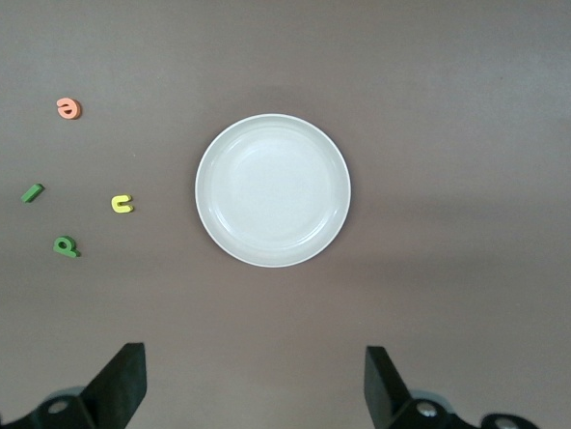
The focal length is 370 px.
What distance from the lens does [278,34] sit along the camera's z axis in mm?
458

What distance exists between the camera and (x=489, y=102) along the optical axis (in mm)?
476

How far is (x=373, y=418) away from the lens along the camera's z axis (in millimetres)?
133

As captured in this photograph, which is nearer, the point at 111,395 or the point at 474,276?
the point at 111,395

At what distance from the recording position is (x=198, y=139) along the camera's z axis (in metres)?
0.49

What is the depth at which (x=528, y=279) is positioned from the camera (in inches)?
20.81

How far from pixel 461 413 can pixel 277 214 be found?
16.77 inches

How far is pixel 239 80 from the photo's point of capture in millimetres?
470

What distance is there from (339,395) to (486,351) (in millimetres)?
230

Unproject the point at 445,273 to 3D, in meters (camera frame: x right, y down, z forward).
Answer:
(0.226, 0.084, 0.527)

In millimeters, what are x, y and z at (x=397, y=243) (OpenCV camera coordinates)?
(155, 39, 517)

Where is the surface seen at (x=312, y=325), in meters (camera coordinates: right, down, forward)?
(0.040, 0.161, 0.544)

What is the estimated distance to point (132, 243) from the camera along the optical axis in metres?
0.52

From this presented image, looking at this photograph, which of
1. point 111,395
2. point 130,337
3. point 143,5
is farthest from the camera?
point 130,337

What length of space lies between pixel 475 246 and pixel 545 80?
0.747 feet

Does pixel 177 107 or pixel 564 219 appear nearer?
pixel 177 107

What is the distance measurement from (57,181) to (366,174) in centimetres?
41.4

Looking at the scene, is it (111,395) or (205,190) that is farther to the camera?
(205,190)

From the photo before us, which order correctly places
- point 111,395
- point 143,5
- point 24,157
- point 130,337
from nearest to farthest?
1. point 111,395
2. point 143,5
3. point 24,157
4. point 130,337

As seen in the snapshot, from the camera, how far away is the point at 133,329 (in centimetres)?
54.8

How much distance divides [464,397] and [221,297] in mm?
404

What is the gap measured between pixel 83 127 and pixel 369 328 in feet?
1.58

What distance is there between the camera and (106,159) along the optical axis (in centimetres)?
49.2
